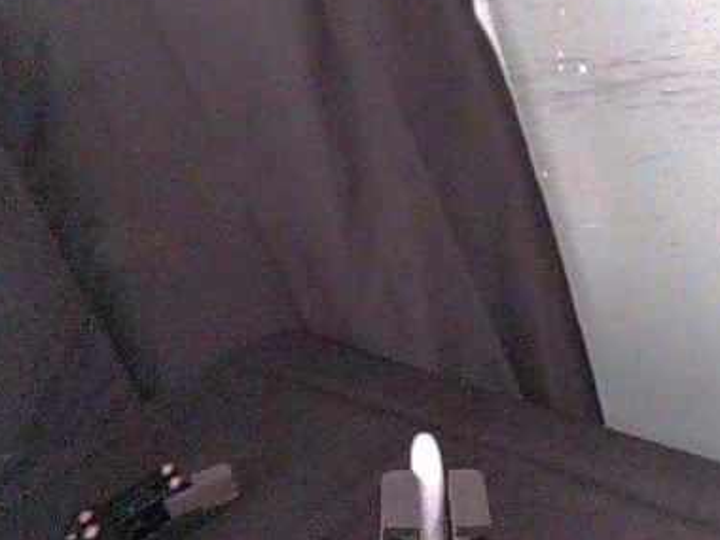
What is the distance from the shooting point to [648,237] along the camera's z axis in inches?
30.28

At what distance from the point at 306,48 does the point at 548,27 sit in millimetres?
251

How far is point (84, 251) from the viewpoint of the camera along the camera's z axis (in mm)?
744

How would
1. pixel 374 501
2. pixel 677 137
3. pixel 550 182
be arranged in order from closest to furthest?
pixel 374 501, pixel 677 137, pixel 550 182

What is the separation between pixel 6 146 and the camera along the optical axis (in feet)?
2.255

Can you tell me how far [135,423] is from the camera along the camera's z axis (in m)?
0.756

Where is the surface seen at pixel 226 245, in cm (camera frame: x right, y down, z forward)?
(-14.4, -2.8, 81.3)

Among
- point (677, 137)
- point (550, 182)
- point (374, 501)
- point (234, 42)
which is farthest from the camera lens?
point (550, 182)

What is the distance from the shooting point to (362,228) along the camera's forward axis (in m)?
0.843

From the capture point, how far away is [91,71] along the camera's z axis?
0.710 metres

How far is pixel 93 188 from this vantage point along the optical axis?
2.419 feet

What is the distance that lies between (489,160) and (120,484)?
0.487 meters

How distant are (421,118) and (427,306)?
0.730 ft

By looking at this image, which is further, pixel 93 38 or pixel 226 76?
pixel 226 76

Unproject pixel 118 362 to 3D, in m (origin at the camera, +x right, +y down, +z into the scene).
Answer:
(-0.247, 0.094, 0.781)

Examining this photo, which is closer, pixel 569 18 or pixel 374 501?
pixel 374 501

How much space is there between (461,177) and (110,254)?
1.251 ft

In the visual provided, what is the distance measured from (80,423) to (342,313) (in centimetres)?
29.7

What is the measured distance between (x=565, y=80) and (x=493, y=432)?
401 millimetres

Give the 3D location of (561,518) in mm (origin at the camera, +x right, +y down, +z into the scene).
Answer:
(117, 143, 439)

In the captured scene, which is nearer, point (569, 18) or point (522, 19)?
point (569, 18)

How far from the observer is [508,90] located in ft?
2.619

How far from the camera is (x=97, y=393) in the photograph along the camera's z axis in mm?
771
